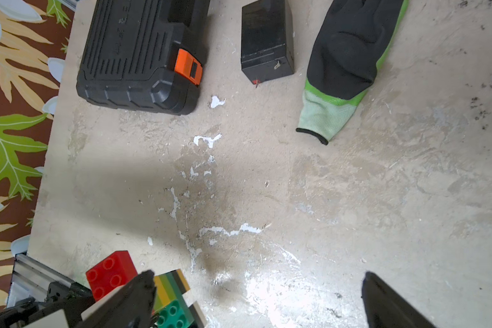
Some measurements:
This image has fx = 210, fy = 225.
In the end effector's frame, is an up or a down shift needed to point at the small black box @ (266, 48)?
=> up
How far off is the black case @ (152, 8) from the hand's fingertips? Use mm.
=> 446 millimetres
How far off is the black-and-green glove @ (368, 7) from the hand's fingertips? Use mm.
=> 337 millimetres
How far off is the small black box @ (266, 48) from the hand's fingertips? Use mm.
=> 289 millimetres
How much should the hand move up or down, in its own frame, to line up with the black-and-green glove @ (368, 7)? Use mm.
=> 133 millimetres up
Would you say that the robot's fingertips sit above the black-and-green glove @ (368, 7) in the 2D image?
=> no
